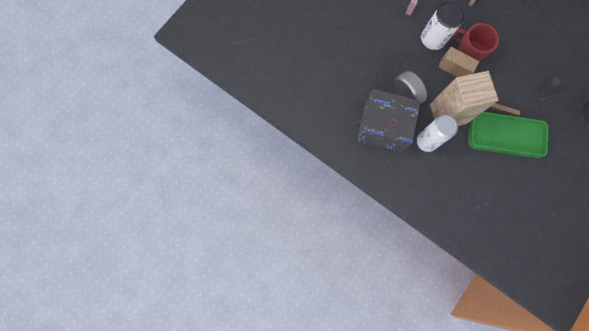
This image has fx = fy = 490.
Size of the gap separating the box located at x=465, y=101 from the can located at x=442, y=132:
1.5 centimetres
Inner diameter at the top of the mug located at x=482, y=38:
6.9 centimetres
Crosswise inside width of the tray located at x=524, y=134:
8.3 centimetres
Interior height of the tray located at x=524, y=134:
1.8 centimetres
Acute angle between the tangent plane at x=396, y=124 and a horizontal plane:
0 degrees
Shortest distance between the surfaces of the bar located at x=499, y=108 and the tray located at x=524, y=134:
0.9 centimetres
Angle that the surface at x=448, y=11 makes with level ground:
0 degrees
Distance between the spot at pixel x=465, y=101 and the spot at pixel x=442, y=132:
8.0 centimetres
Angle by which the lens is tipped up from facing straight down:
13 degrees
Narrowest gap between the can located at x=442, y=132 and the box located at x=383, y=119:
2.9 centimetres
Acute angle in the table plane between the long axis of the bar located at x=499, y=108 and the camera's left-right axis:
17 degrees
